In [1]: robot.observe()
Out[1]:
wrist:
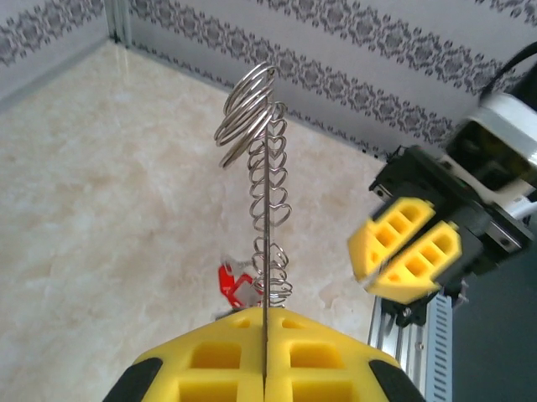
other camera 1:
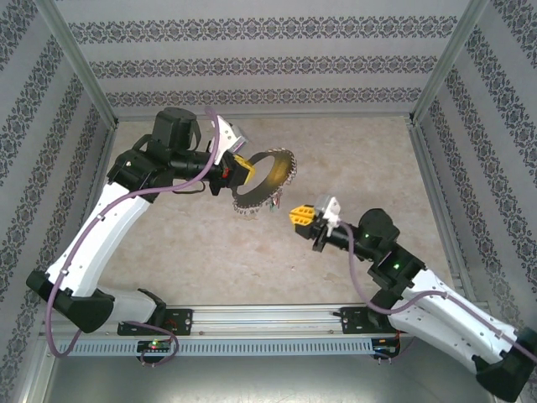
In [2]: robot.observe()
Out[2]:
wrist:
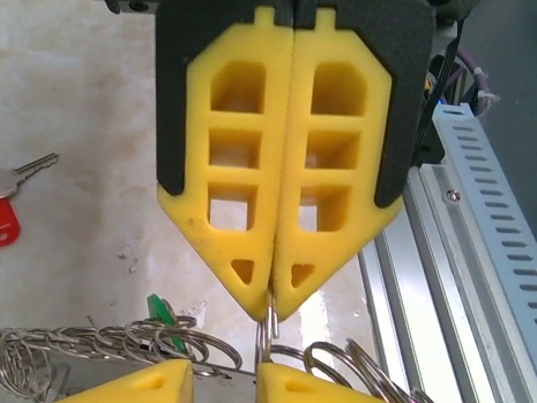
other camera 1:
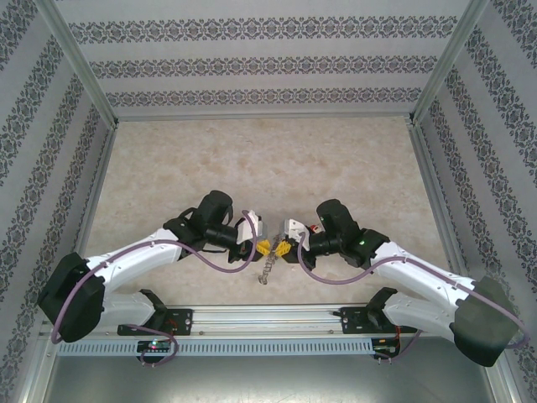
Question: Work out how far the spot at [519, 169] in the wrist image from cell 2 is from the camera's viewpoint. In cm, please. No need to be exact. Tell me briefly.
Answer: I'd say 37 cm.

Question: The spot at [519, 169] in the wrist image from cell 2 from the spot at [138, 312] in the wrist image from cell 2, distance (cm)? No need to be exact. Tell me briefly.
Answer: Straight line: 31 cm.

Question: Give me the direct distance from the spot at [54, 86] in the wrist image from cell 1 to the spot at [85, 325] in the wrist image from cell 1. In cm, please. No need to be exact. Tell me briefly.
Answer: Just about 47 cm.

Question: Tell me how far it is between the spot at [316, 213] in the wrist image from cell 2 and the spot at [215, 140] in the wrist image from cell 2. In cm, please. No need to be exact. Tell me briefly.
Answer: Roughly 3 cm in a straight line.

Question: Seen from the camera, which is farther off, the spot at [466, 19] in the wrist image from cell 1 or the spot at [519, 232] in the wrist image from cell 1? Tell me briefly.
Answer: The spot at [466, 19] in the wrist image from cell 1 is deeper.

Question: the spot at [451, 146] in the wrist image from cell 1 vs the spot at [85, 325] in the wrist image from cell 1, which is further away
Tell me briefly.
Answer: The spot at [85, 325] in the wrist image from cell 1 is further away.

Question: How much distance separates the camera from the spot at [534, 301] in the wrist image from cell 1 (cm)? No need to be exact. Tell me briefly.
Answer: Around 58 cm.

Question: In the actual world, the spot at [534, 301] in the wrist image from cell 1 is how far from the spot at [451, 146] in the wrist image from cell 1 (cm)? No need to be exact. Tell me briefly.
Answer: roughly 57 cm

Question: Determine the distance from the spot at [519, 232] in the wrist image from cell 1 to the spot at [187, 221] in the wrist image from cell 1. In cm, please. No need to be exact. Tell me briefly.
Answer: Best guess: 43 cm.

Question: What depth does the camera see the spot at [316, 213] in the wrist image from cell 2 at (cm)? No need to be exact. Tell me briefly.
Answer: 11 cm from the camera.

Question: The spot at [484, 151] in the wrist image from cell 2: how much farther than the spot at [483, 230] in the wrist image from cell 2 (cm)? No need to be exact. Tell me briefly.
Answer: My estimate is 5 cm.

